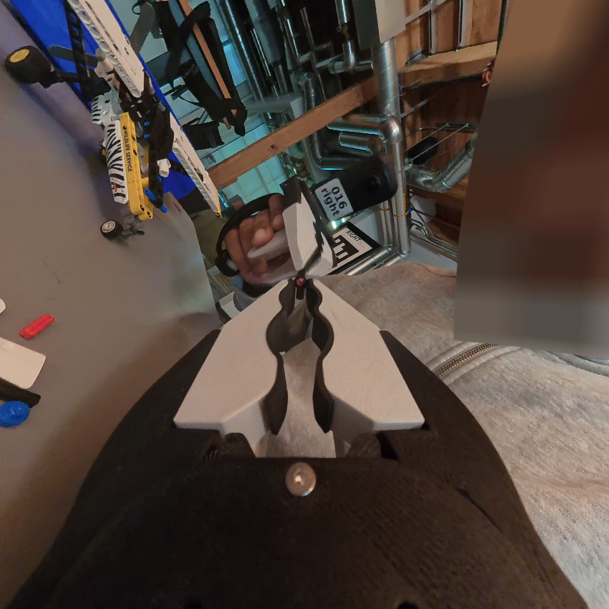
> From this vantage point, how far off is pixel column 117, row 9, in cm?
402.5
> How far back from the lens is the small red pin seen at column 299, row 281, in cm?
14.0
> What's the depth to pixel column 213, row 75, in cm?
134.2
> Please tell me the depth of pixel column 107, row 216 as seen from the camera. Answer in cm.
23.1
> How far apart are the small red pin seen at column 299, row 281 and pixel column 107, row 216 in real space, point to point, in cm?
20.8
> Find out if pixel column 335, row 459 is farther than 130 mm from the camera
no
